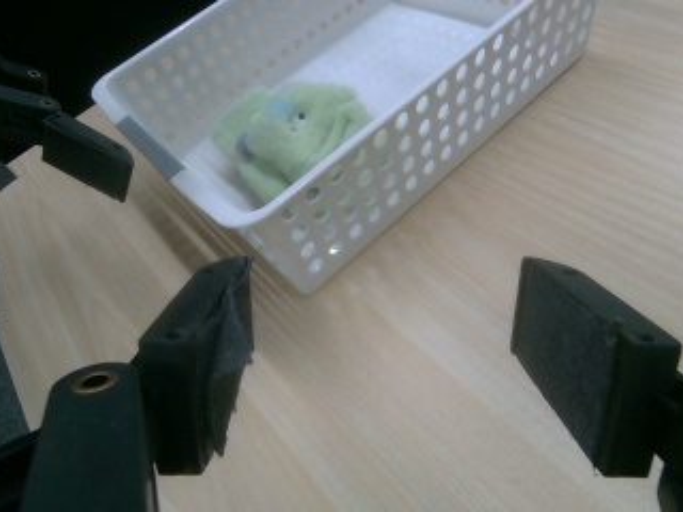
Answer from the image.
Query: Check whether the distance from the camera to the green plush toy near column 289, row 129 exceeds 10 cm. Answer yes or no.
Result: Yes
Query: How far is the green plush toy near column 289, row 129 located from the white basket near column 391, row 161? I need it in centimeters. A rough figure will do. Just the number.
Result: 8
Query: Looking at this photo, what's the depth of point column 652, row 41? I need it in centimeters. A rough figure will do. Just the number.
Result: 31
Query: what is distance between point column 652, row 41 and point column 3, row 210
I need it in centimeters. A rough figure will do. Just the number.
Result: 53
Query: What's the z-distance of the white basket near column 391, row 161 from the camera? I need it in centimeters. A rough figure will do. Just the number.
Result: 24
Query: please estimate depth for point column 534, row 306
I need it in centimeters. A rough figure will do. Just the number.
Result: 9
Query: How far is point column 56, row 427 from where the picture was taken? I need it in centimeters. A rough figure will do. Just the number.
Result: 6
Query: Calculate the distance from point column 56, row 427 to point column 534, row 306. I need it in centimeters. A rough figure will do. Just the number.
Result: 8
